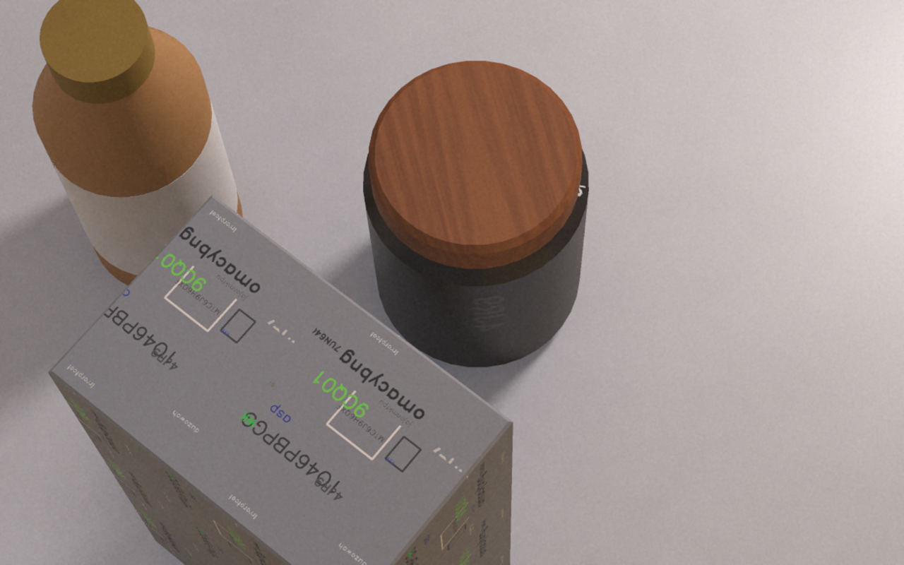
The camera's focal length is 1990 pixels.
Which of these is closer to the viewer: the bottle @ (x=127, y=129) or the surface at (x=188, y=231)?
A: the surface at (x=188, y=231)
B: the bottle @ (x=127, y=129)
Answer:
A: the surface at (x=188, y=231)
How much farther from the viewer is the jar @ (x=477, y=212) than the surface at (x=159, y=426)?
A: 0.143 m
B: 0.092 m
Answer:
B: 0.092 m
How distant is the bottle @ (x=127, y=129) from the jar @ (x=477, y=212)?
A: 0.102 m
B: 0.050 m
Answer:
A: 0.102 m
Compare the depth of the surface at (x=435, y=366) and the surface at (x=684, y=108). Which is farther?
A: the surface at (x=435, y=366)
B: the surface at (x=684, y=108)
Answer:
B: the surface at (x=684, y=108)
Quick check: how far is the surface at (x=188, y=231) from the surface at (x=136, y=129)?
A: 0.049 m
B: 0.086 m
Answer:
B: 0.086 m
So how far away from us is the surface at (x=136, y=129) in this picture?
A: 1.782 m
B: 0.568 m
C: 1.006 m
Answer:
B: 0.568 m
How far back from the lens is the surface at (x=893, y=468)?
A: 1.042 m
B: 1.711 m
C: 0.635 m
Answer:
C: 0.635 m
